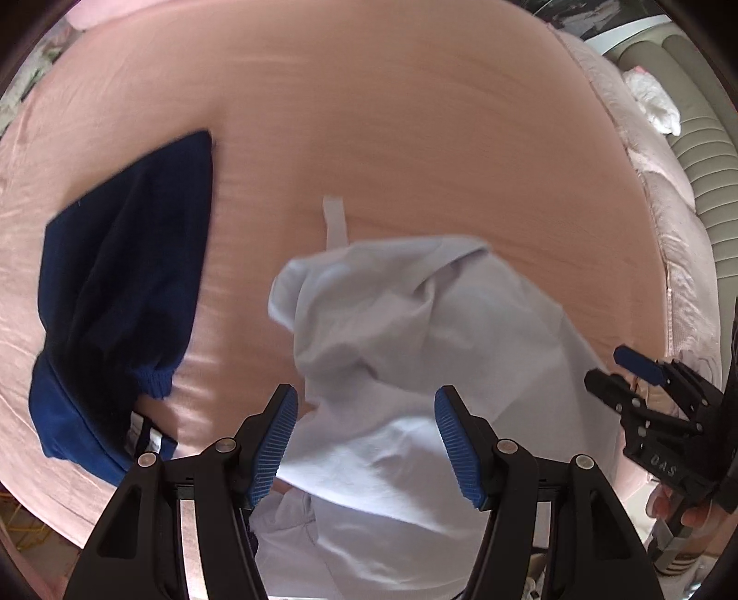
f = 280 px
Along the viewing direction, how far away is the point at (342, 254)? 15.6 cm
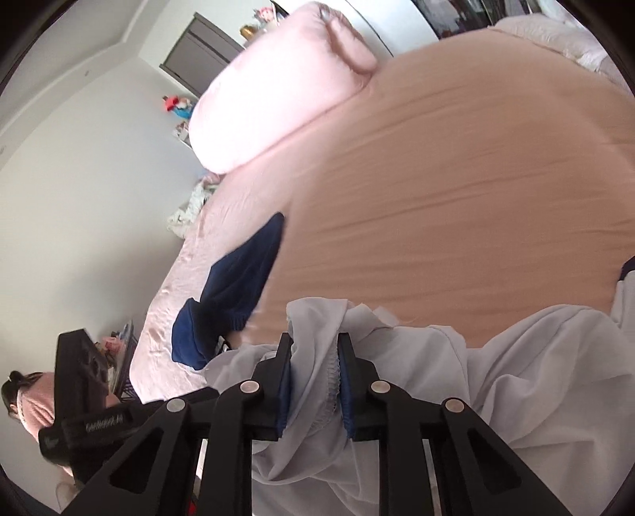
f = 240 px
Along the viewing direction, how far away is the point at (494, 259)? 15.0 cm
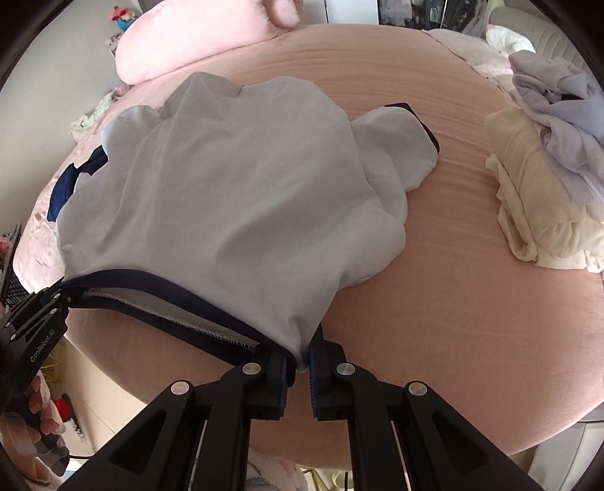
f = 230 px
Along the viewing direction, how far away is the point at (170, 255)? 12.5 cm
